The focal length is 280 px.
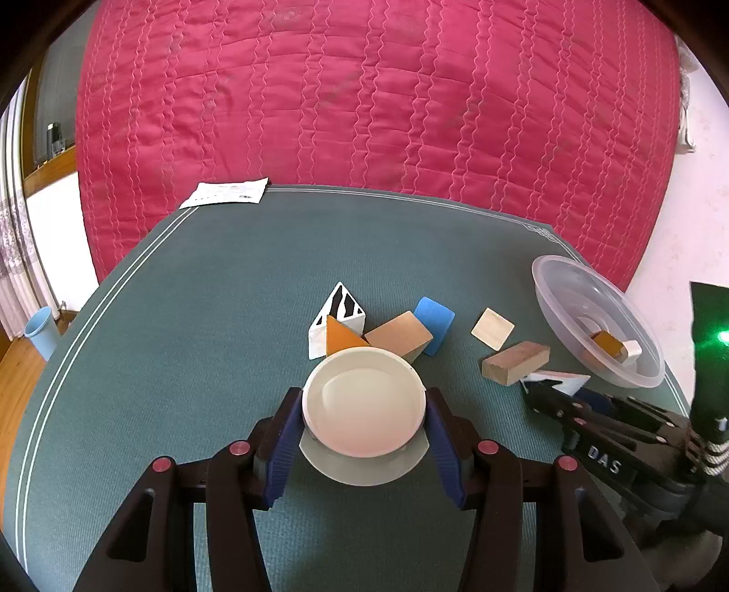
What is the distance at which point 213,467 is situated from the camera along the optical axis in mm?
62

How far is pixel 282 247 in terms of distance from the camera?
0.30m

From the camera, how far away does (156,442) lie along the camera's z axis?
122mm

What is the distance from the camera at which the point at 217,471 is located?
6.1 centimetres

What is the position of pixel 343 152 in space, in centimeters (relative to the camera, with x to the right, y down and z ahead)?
(-4.1, -30.7, 44.8)

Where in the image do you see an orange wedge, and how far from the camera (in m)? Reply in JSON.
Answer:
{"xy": [342, 337], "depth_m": 0.157}

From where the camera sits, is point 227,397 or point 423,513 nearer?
point 423,513

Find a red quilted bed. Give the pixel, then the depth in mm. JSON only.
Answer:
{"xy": [365, 91], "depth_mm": 375}

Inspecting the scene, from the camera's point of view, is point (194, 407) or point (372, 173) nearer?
point (194, 407)

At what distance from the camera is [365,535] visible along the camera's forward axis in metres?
0.11

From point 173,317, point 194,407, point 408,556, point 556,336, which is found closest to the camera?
point 408,556

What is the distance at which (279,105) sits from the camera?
0.38m

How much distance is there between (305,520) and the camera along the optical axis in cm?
11.2

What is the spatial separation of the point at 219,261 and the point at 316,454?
0.24m

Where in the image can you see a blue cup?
(41,330)

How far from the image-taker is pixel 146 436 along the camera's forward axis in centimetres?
12.2

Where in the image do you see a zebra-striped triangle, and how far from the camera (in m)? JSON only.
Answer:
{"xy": [340, 308], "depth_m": 0.189}

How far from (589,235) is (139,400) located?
905 millimetres

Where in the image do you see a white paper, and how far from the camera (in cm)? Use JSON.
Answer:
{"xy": [226, 194], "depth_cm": 40.5}

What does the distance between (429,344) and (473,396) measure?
5.1 centimetres

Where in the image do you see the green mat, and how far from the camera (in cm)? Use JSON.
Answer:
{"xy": [182, 342], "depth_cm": 18.3}

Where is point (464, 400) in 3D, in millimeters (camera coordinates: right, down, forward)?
(68, 56, 180)

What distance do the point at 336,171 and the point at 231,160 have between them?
20.9cm
